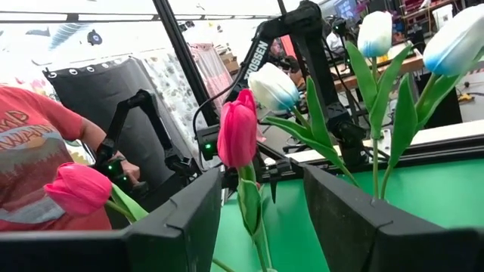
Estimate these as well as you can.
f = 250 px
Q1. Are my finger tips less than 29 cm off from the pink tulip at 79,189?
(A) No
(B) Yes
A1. (B)

